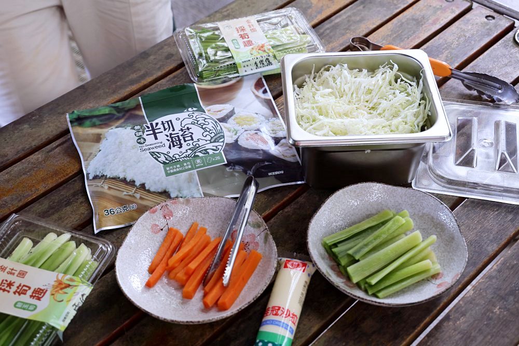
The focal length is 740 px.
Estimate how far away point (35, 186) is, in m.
0.883
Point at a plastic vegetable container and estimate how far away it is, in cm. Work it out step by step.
Location: (220, 57)
Edges: (182, 57), (313, 30)
Size in the image = √((313 - 182)² + (57 - 30)²) = 134 px
Physical size ≈ 18.5 cm
Distance = focal length · physical size / size in the image = 740 · 18.5 / 134 = 102.2 cm
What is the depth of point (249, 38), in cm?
102.9
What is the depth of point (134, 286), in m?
0.767
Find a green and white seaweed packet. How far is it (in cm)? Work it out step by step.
Location: (181, 147)
Edges: (83, 165), (283, 128)
Size in the image = √((283 - 83)² + (165 - 128)²) = 203 px
Physical size ≈ 25.1 cm
Distance = focal length · physical size / size in the image = 740 · 25.1 / 203 = 91.5 cm
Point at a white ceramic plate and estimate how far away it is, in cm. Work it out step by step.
Location: (397, 201)
Edges: (313, 217), (466, 256)
Size in the image = √((466 - 313)² + (256 - 217)²) = 158 px
Physical size ≈ 17.1 cm
Distance = focal length · physical size / size in the image = 740 · 17.1 / 158 = 80.1 cm
